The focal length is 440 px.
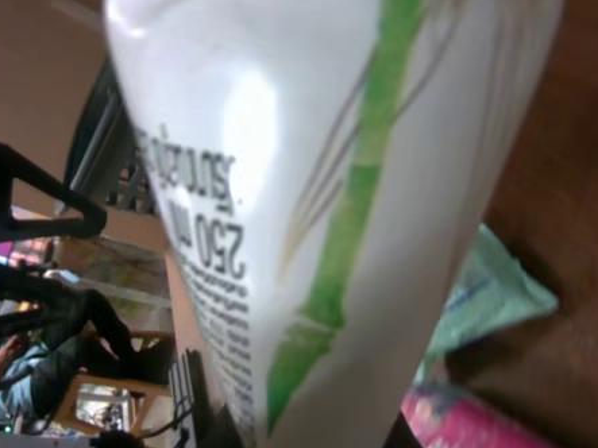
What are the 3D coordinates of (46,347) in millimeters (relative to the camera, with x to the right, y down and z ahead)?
(-969, 474, 1695)

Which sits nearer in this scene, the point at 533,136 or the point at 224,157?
the point at 224,157

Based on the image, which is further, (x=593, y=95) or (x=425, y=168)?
(x=593, y=95)

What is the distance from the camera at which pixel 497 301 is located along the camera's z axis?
1.030 ft

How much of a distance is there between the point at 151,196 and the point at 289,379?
0.47 m

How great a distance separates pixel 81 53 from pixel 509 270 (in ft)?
2.59

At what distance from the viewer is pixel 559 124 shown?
0.35 meters

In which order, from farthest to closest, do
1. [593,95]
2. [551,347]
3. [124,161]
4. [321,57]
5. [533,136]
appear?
[124,161] → [533,136] → [593,95] → [551,347] → [321,57]

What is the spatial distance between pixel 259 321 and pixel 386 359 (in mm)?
22

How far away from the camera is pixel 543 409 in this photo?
0.29m

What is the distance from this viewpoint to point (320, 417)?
0.225 feet

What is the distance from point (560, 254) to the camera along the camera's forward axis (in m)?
0.32

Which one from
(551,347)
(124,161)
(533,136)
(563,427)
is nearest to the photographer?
(563,427)

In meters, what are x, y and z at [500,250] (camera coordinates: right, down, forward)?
(0.155, 0.020, 0.334)

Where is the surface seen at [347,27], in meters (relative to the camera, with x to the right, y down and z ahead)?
(0.005, -0.021, 0.046)

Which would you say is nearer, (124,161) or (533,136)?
(533,136)

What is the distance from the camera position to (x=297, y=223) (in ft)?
0.18

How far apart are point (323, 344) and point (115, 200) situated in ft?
1.50

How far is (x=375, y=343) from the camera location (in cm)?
6.5

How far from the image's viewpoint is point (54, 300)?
0.22 metres

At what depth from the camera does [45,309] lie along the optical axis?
0.721 ft

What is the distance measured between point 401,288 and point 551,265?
314 mm
